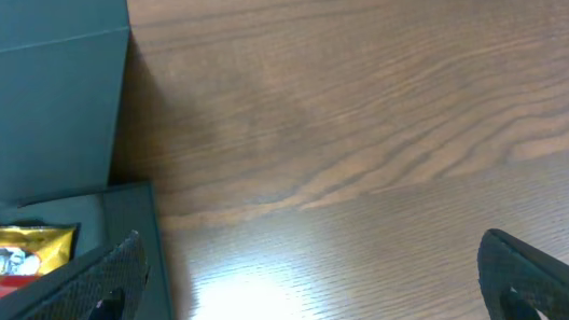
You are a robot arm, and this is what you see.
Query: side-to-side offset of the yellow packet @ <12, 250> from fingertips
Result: left 294 millimetres
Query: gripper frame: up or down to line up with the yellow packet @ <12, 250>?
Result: down
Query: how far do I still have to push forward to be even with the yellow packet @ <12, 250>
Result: 189 millimetres
